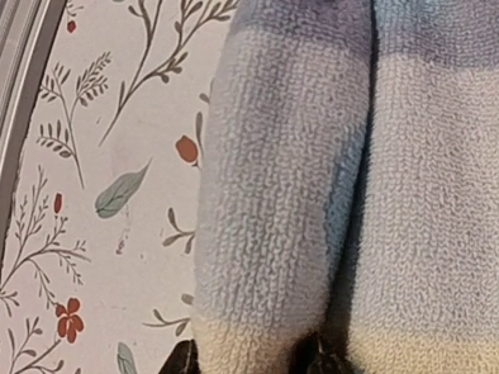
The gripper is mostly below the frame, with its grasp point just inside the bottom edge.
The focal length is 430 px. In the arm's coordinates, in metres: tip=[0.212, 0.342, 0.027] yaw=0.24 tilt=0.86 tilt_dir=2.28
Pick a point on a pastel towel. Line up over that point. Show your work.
Pastel towel: pixel (424, 185)
Where the gripper would land: (250, 356)
Offset right in the image: about 0.042 m
Offset up in the image: about 0.037 m
Image right, in the arm's axes = (cos(yaw), sin(yaw)) = (cos(0.24), sin(0.24)) = (0.971, 0.238)
Image up, in the arm's axes = (-sin(yaw), cos(yaw)) = (-0.238, 0.971)
Move = offset right * image right + offset up * image up = 0.042 * (0.971, 0.238) + 0.037 * (-0.238, 0.971) = (0.032, 0.046) m
New position = tip + move = (0.212, 0.342) + (0.032, 0.046) = (0.244, 0.388) m
Distance to move = sqrt(0.032^2 + 0.046^2) = 0.056 m
Lined up already (within 0.02 m)? 0.056 >= 0.02, so no
